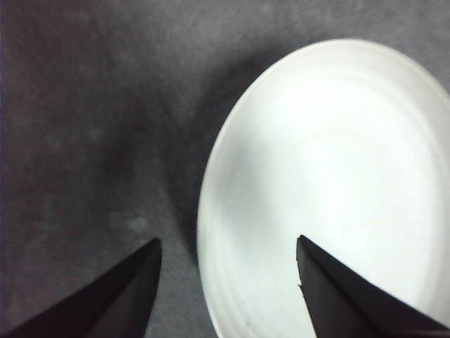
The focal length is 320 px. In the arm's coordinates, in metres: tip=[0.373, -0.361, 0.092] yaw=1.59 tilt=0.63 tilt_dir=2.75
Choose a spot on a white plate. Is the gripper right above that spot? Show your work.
White plate: pixel (330, 153)
Spot straight below the gripper: (212, 244)
Error right in the picture ~ 0.082 m
Error up in the picture ~ 0.056 m
Picture right, in the arm's axes = (cos(yaw), sin(yaw)) = (cos(1.59), sin(1.59)) = (-0.019, 1.000)
Picture up, in the arm's axes = (-sin(yaw), cos(yaw)) = (-1.000, -0.019)
Move = error right * picture right + error up * picture up = 0.082 * (-0.019, 1.000) + 0.056 * (-1.000, -0.019) = (-0.058, 0.081) m
Target = tip + move = (0.373, -0.361) + (-0.058, 0.081) = (0.315, -0.280) m
Length of the move = sqrt((-0.058)**2 + 0.081**2) = 0.100 m
Lined up (within 0.02 m)? 0.100 >= 0.02, so no
